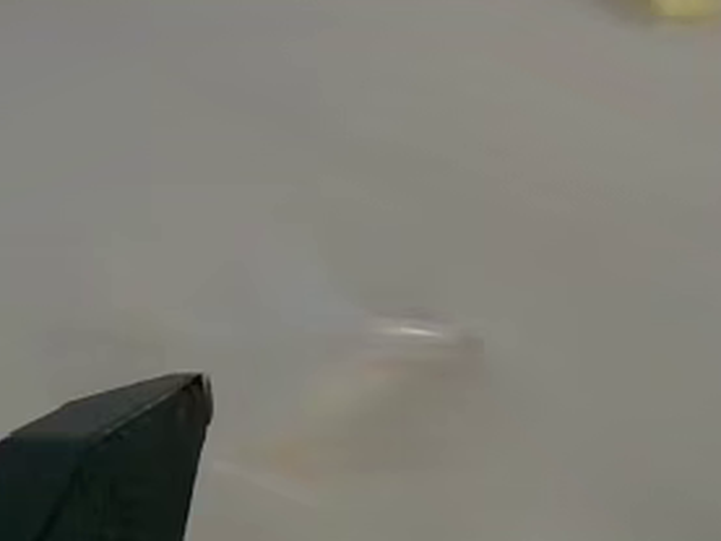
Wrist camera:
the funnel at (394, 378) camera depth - 26.2 centimeters
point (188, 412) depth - 10.0 centimeters
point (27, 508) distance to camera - 6.9 centimeters
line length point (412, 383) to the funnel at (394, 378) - 0.5 centimeters
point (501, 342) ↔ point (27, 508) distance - 21.4 centimeters
